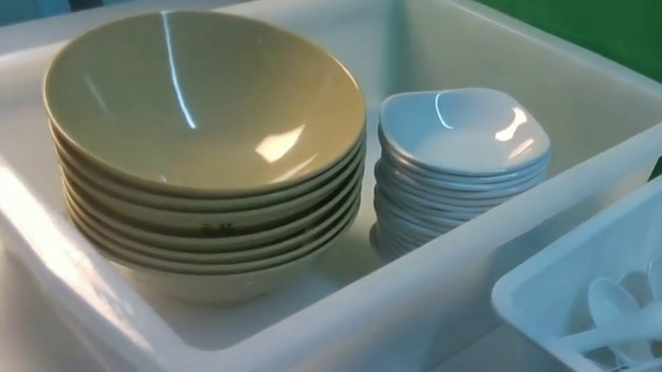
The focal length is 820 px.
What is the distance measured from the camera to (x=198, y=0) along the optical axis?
1.20 meters

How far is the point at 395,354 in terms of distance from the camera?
0.56 metres

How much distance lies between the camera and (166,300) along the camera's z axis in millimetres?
670

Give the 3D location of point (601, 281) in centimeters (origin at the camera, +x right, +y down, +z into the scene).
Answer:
(20.9, 7.4, 61.6)

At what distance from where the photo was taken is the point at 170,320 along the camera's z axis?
0.65 metres

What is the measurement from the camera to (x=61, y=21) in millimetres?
1112

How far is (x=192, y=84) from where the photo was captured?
685mm

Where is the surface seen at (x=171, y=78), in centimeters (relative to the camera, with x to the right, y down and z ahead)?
(-12.7, -8.7, 68.2)

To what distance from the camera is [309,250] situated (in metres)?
0.62

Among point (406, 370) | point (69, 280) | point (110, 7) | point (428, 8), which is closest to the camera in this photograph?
point (69, 280)

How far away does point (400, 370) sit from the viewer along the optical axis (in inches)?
23.03

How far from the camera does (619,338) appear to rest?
0.58 metres

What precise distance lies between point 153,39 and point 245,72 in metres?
0.07

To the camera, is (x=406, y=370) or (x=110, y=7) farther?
(x=110, y=7)

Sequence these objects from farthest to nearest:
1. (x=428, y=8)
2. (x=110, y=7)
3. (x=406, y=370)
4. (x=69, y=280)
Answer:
(x=110, y=7), (x=428, y=8), (x=406, y=370), (x=69, y=280)

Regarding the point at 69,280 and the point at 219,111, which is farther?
the point at 219,111

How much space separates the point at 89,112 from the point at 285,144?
0.471 ft

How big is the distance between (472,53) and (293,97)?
27.4 cm

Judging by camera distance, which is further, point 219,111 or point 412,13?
point 412,13

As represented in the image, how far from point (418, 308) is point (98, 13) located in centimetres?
76.8

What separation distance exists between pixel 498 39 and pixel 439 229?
0.972 feet

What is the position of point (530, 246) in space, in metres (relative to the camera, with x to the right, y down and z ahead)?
(0.150, 0.046, 0.607)

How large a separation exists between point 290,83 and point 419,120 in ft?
0.35
